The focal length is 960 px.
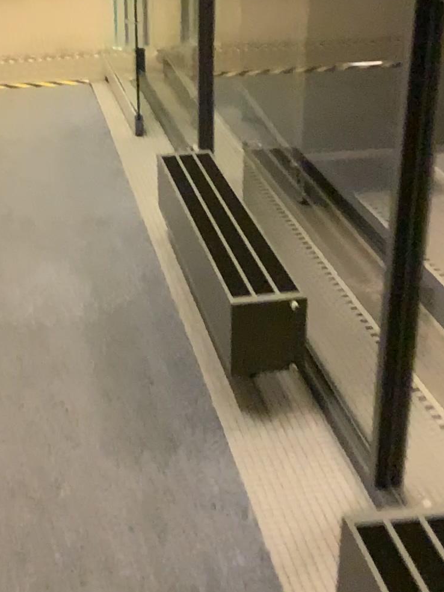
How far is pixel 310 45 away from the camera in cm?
366

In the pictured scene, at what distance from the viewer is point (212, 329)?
281 cm

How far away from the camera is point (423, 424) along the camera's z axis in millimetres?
2486

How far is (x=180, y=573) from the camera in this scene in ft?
6.37

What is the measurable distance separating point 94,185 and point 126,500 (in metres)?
2.01

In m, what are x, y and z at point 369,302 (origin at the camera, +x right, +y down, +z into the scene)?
(0.39, 0.02, 2.54)

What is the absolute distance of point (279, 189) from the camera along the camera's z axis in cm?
333

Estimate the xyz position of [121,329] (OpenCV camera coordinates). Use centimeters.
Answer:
(-30, 10, 283)

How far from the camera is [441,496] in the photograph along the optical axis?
7.36 ft

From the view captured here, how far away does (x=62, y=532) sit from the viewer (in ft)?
6.70

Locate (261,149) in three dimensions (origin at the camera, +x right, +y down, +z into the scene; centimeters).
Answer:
(15, -56, 366)

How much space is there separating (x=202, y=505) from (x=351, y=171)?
2235 mm

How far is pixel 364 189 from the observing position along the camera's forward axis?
152 inches

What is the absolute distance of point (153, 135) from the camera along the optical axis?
4.44m
